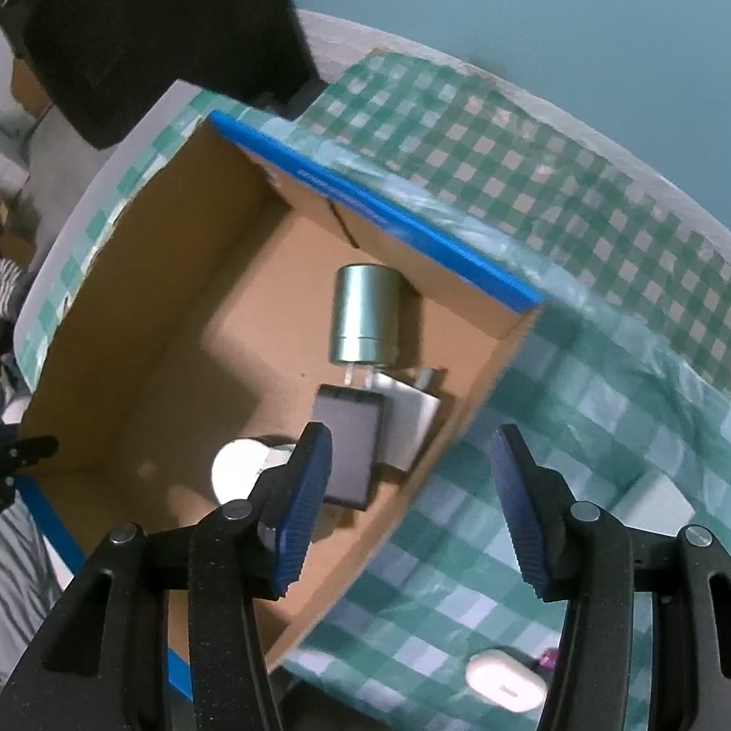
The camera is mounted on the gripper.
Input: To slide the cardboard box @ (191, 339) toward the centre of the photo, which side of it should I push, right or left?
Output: left
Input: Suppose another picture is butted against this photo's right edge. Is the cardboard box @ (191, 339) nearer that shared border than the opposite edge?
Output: no
